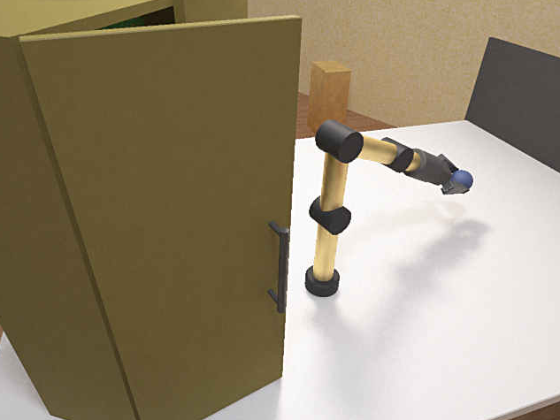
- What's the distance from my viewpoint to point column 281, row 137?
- 43.6 cm
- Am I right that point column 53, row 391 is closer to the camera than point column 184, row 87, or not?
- no
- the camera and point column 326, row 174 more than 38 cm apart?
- yes
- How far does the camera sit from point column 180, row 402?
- 58.5 cm
